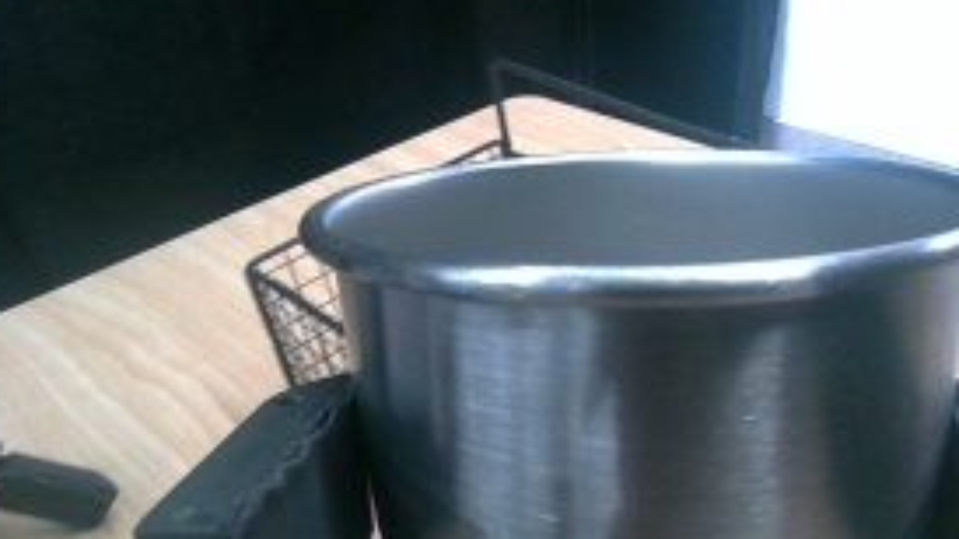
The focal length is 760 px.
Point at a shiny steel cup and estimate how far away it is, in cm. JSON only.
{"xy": [656, 330], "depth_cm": 5.6}
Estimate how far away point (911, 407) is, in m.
0.067
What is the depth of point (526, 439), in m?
0.062
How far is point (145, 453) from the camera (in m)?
0.342
